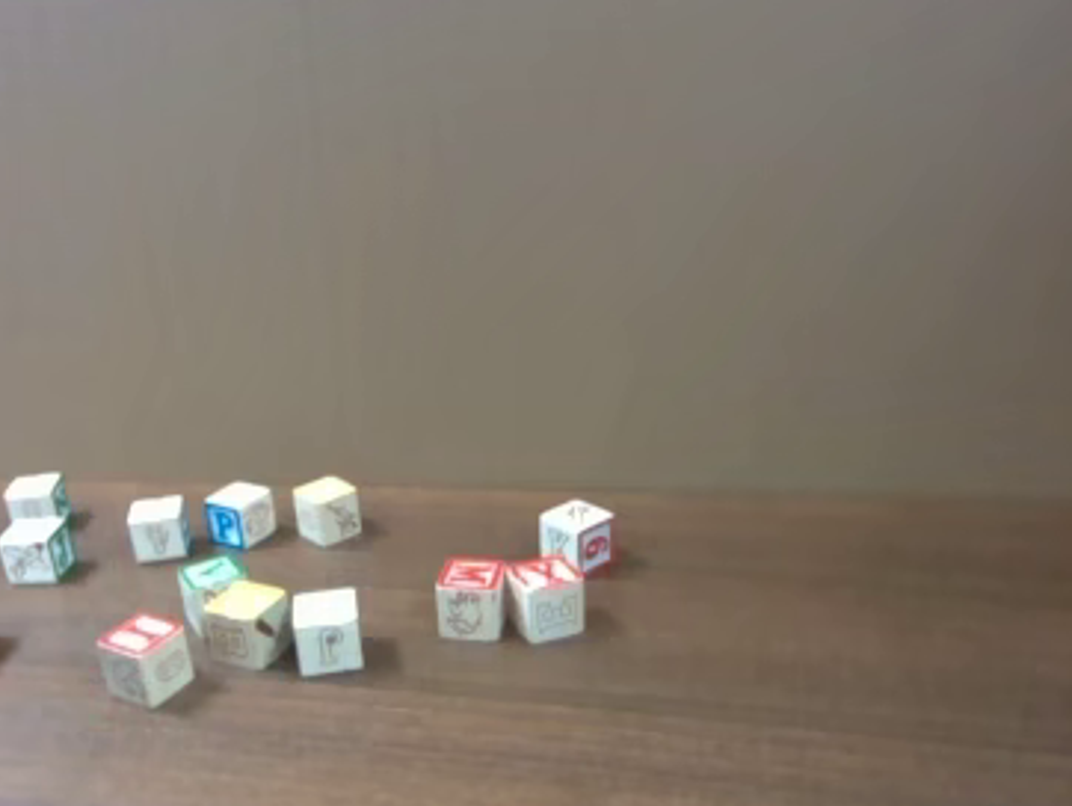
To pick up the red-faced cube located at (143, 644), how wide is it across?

3.9 cm.

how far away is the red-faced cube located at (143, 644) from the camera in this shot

44.1 cm.

